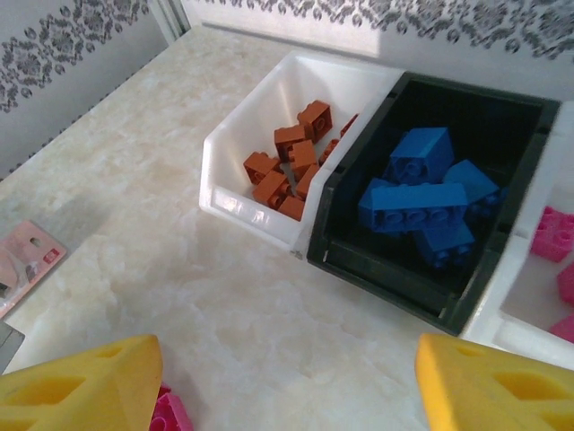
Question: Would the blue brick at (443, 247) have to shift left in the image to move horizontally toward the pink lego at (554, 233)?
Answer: no

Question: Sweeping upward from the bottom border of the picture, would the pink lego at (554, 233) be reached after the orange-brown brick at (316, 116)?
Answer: no

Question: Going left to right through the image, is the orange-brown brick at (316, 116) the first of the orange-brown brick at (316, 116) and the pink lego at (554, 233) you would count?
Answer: yes

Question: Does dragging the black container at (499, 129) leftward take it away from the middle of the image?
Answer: no

